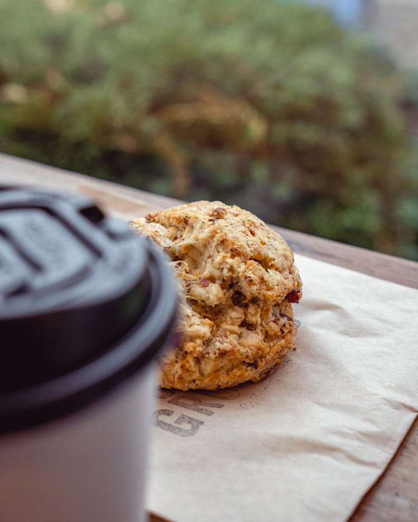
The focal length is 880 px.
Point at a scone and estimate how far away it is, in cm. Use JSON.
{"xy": [225, 294], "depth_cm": 36.1}
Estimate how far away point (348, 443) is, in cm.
33.0
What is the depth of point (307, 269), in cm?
44.3
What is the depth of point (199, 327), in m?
0.351
